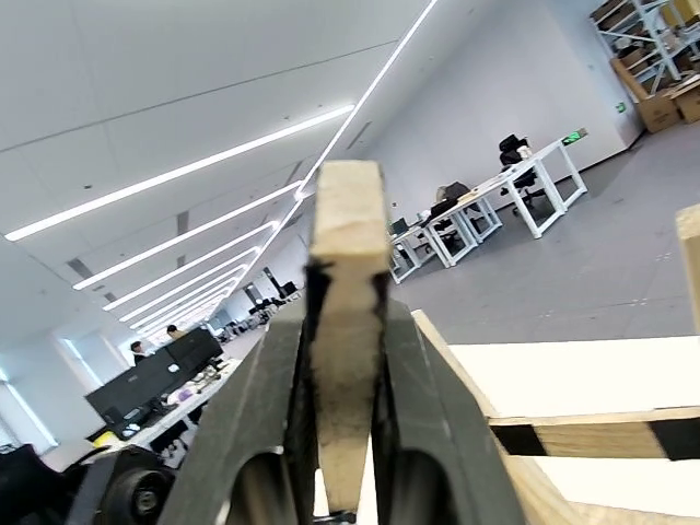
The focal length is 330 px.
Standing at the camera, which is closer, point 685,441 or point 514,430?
point 685,441

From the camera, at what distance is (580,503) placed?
0.300 meters

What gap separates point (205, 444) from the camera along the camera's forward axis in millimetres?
55

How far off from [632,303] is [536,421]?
193.7cm

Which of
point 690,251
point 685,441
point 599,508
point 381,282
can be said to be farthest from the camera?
point 599,508

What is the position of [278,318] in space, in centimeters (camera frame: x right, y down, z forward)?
(-1.5, 0.8, 7.6)

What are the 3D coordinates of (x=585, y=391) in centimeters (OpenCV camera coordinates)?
(29.6, 13.3, 41.2)

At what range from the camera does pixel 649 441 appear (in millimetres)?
181

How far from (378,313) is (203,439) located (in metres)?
0.036

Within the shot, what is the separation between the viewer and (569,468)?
13.27 inches

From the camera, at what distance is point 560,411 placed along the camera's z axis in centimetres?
40.6

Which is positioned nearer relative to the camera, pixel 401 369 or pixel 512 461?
pixel 401 369

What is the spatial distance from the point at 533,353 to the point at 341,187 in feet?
1.883

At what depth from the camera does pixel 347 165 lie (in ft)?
0.240

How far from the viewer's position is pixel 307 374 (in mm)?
66

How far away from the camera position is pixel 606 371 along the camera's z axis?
0.420 m
